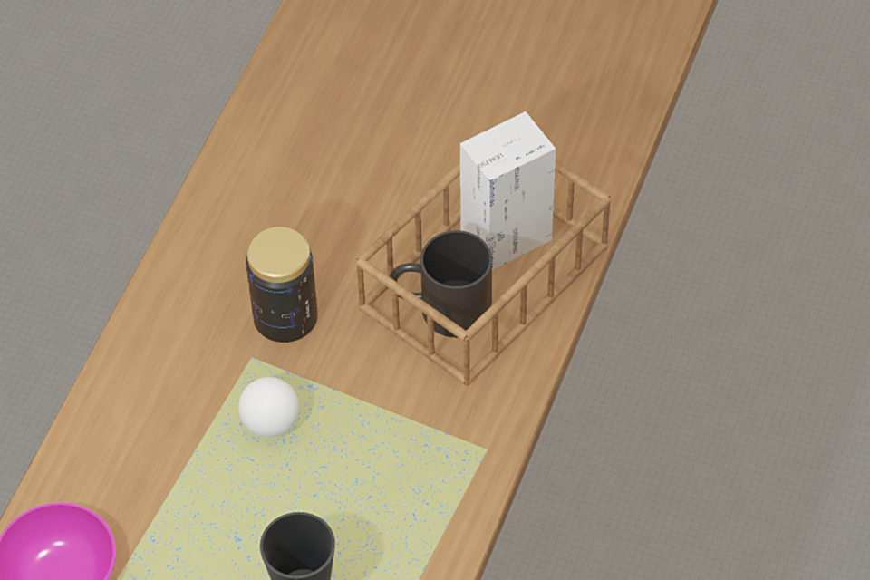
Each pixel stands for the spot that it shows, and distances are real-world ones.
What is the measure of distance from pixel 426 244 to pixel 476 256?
6.7 centimetres

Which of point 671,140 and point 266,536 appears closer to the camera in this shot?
point 266,536

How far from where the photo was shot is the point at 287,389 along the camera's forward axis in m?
2.703

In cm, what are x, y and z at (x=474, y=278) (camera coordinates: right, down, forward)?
(4.5, -1.3, 283.6)

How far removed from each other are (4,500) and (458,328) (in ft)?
3.824

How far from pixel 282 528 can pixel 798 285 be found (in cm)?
146.8

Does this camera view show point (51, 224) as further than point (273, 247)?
Yes

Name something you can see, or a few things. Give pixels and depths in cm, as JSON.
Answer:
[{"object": "jar", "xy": [282, 285], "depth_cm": 271.2}, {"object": "box", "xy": [508, 188], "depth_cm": 274.9}]

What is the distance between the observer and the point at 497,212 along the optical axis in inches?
109.19

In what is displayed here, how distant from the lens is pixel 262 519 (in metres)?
2.676

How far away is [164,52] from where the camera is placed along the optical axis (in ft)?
13.486

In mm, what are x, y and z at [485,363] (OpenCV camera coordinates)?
(57, 83, 2774)

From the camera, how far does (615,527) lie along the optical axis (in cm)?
358.2

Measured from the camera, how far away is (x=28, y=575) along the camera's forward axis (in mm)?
2635

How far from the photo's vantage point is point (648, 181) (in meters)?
3.942

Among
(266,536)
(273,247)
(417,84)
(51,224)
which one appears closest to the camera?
(266,536)

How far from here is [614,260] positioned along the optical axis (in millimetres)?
3855

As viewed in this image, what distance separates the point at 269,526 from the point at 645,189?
60.00 inches
